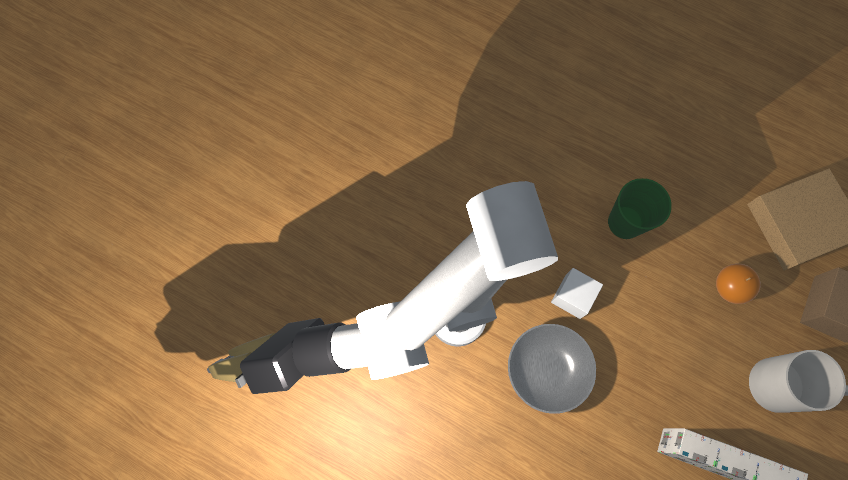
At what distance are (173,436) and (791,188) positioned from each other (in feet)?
3.570

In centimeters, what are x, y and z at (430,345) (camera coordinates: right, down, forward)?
(1.1, 17.2, 111.1)

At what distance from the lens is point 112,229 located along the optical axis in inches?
45.52

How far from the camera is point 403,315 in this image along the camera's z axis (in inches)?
28.95

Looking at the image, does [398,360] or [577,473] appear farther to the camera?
[577,473]

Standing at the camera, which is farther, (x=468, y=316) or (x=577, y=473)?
(x=577, y=473)

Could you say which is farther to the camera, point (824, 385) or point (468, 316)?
point (824, 385)

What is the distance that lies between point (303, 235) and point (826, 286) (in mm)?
859

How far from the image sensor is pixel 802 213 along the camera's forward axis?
3.719 feet

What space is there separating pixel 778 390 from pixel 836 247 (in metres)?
0.279

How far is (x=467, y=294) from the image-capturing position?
0.680m

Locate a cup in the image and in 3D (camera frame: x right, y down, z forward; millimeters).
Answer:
(639, 208), at (367, -54, 1161)

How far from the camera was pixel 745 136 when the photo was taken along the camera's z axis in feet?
4.000

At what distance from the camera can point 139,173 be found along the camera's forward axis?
1184 millimetres

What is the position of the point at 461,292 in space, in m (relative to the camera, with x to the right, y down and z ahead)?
(0.037, 0.052, 0.679)

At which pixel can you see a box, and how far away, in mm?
(803,218), 1131 mm

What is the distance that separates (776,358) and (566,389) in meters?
0.325

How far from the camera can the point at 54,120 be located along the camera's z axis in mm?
1208

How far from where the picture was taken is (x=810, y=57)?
4.148ft
